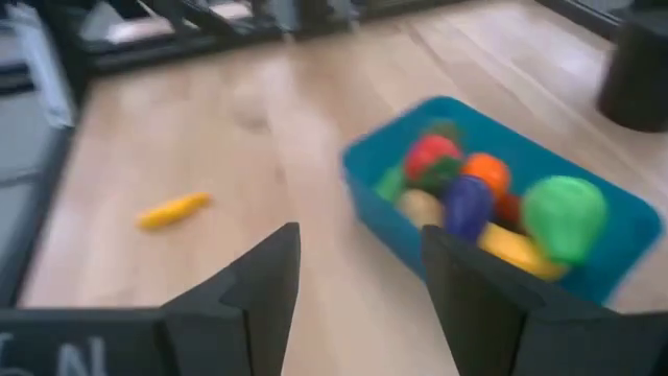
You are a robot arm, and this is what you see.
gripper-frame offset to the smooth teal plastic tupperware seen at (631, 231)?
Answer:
right 0.187 m / down 0.050 m / forward 0.103 m
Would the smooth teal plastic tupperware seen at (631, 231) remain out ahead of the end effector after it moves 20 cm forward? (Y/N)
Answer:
N
